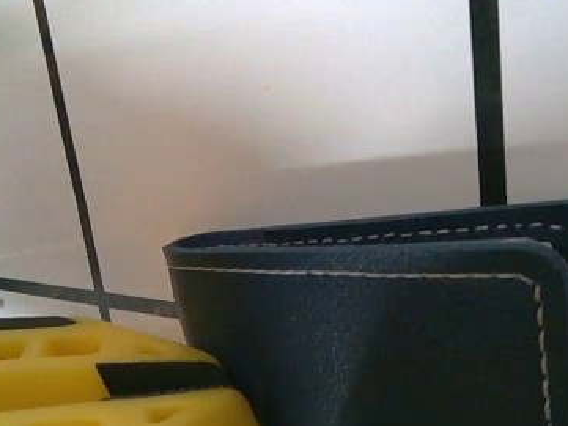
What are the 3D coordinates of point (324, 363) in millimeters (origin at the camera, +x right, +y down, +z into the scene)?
(6, 21, 85)

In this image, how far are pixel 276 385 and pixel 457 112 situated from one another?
0.05 meters

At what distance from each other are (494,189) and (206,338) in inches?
2.12

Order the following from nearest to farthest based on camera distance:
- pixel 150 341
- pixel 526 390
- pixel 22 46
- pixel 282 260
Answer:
1. pixel 526 390
2. pixel 282 260
3. pixel 150 341
4. pixel 22 46

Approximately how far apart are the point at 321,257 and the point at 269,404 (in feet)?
0.10

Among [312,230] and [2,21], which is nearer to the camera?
[312,230]

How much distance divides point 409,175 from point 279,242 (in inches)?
0.99

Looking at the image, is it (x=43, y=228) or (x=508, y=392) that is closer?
(x=508, y=392)

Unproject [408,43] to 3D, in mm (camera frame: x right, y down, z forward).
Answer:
(16, -22, 82)

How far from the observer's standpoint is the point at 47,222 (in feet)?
0.48

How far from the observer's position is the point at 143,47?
0.372 feet

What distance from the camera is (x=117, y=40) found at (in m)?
0.12

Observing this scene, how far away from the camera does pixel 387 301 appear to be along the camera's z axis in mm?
75

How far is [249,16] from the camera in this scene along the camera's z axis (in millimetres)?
97

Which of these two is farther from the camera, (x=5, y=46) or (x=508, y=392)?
(x=5, y=46)

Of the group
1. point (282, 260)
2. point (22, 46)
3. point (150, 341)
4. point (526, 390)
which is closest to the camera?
point (526, 390)

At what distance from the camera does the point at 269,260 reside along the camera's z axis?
89mm

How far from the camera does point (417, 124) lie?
0.08 meters

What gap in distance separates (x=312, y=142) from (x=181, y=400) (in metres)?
0.04

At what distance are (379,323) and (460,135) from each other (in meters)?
0.03

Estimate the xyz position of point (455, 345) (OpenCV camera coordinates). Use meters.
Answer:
(0.020, 0.015, 0.070)

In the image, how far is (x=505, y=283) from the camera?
0.210ft

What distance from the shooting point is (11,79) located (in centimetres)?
14.1
